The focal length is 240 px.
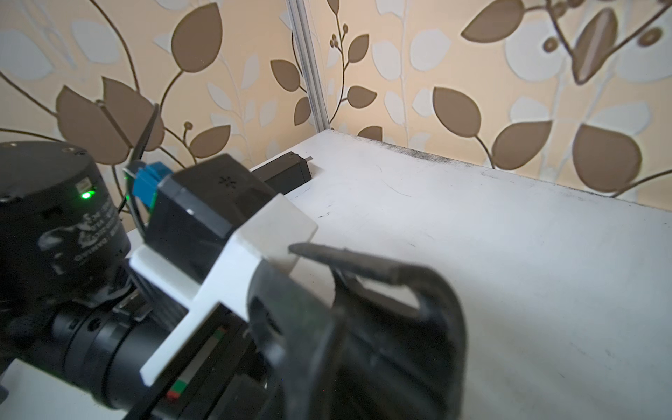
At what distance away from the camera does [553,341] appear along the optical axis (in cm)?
21.1

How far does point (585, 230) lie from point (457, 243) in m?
0.15

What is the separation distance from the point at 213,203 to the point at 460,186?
0.42m

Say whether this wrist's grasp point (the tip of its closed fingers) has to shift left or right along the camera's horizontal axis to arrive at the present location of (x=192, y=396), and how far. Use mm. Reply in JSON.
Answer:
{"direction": "left", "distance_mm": 64}

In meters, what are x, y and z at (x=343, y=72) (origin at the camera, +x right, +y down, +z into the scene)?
(0.007, -0.317, 0.601)

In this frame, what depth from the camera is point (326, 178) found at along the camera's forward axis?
0.51 metres

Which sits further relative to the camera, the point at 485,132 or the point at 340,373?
the point at 485,132

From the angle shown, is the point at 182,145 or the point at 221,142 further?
the point at 221,142

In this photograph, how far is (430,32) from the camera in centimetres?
41.0

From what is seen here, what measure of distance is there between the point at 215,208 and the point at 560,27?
1.467 feet

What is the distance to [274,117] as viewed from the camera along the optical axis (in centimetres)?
67.3

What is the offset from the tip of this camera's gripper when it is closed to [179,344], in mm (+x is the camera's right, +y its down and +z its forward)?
(-68, 3, 3)

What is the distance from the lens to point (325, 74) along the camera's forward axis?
0.65 m

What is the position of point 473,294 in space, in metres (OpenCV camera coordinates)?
(0.144, 0.091, 0.258)

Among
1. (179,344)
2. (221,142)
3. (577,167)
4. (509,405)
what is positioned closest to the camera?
(179,344)

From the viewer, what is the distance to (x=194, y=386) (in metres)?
0.10

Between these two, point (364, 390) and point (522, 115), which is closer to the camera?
point (364, 390)

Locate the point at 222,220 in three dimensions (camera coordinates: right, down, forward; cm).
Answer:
(-3.5, 0.4, 7.0)

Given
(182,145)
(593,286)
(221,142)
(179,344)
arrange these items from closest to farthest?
(179,344) → (593,286) → (182,145) → (221,142)

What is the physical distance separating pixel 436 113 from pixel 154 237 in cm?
49.8

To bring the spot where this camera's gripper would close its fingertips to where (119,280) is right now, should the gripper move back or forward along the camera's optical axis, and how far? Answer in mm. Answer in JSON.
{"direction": "forward", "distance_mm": 40}

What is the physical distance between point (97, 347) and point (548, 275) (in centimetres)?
37.7

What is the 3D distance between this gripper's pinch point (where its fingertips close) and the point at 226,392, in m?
0.06

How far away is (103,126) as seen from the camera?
1.532ft

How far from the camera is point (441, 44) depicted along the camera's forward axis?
40.5 cm

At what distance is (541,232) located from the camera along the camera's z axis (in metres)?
0.30

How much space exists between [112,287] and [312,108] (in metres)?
0.69
